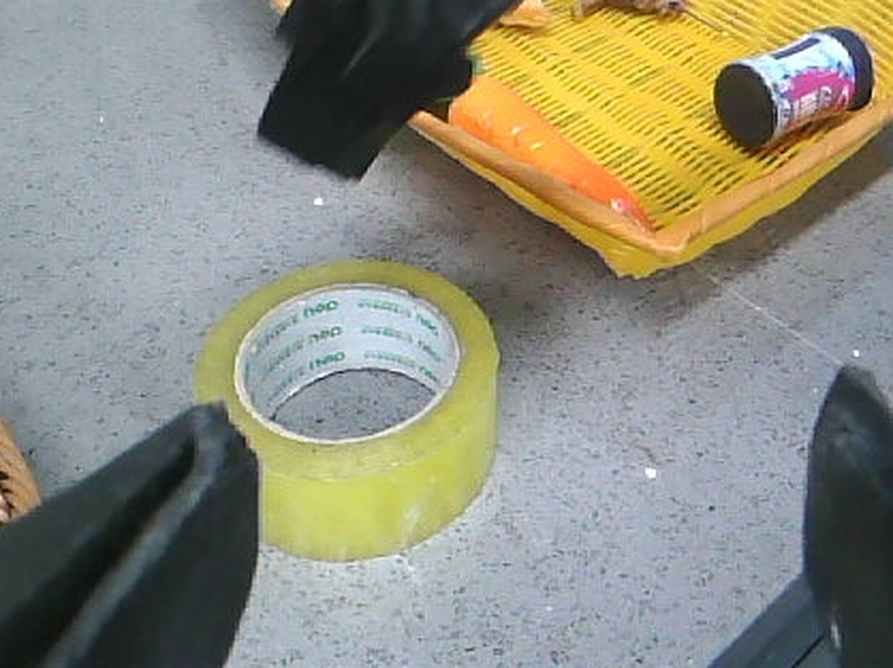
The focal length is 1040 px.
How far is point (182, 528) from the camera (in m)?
0.09
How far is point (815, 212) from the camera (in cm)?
54.5
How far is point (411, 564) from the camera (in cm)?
38.1
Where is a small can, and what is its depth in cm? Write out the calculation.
Position in the image: (793, 84)
Edge pixels: (719, 117), (873, 59)
Apparent size = √((873 − 719)² + (117 − 59)²) = 165 px
Real size ≈ 8.9 cm
Distance = focal length × real size ÷ apparent size = 1040 × 8.9 ÷ 165 = 56.1 cm
